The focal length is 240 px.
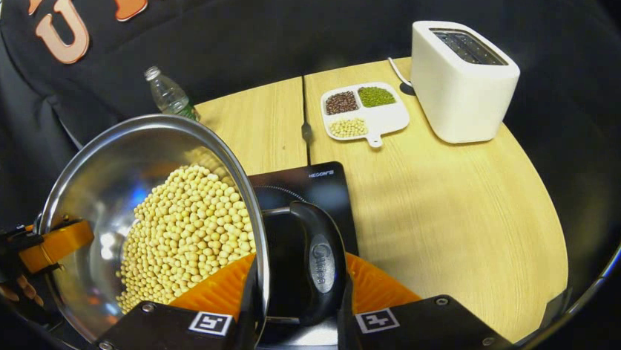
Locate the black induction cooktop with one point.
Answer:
[308, 180]

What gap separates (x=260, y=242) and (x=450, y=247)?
0.267 metres

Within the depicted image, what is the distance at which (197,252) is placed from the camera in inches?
6.43

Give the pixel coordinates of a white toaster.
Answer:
[464, 76]

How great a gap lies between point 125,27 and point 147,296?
61.8 centimetres

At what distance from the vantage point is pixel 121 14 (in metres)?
0.281

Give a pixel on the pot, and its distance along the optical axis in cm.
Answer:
(110, 174), 18.0 cm

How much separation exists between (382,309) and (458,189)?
0.295 m

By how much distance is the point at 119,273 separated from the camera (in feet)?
0.559

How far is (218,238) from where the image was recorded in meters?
0.165

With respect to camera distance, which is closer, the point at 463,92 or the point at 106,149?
the point at 106,149

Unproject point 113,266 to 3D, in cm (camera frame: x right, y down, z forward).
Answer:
(-20.9, 12.4, 17.2)

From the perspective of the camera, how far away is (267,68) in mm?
524

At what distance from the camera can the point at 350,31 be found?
0.431 meters

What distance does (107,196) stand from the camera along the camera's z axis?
185 mm

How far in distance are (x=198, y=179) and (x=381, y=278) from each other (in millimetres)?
170

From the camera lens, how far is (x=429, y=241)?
275mm

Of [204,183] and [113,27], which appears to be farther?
[113,27]

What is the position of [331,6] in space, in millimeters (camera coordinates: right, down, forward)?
(52, -385, 366)

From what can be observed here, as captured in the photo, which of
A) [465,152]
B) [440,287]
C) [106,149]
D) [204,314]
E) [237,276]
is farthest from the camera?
[465,152]
